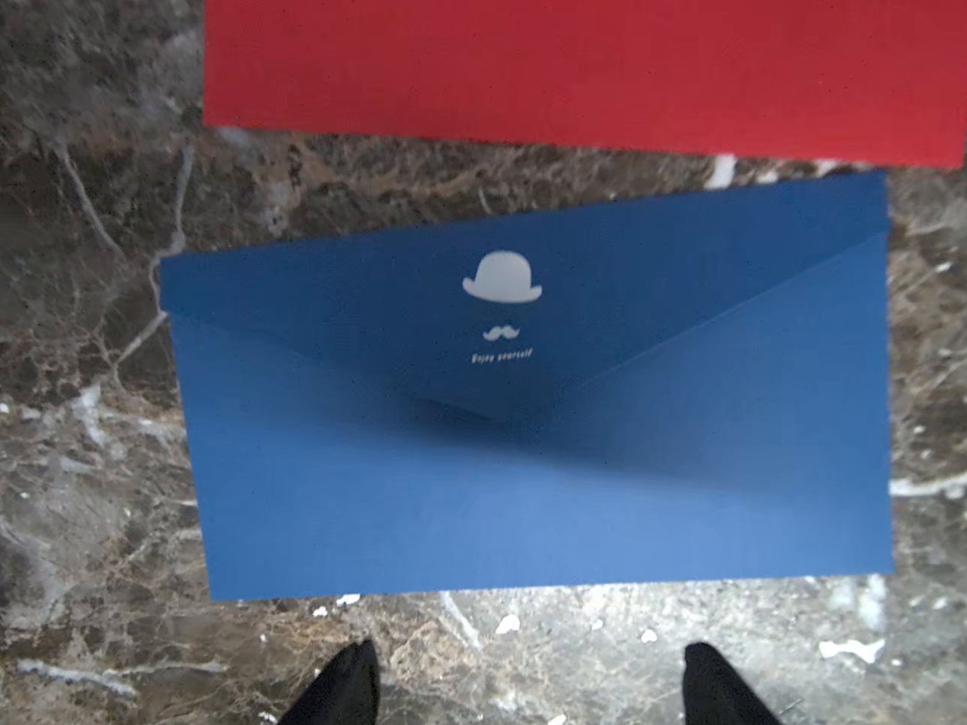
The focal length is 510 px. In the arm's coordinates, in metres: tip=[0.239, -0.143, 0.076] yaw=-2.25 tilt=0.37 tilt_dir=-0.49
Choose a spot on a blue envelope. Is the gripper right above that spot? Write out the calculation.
Blue envelope: pixel (535, 472)
Going straight down, the gripper lands at: (531, 525)
Error right in the image ≈ 0.001 m
Error up in the image ≈ 0.016 m
Image right, in the arm's axes = (cos(yaw), sin(yaw)) = (cos(-2.25), sin(-2.25)) = (-0.628, -0.778)
Image up, in the arm's axes = (-sin(yaw), cos(yaw)) = (0.778, -0.628)
Move = error right · image right + error up · image up = 0.001 · (-0.628, -0.778) + 0.016 · (0.778, -0.628) = (0.012, -0.011) m
Target = tip + move = (0.239, -0.143) + (0.012, -0.011) = (0.251, -0.154) m
Length of the move = √(0.012² + (-0.011)²) = 0.016 m
Lined up (within 0.02 m)? 0.016 < 0.02, so yes
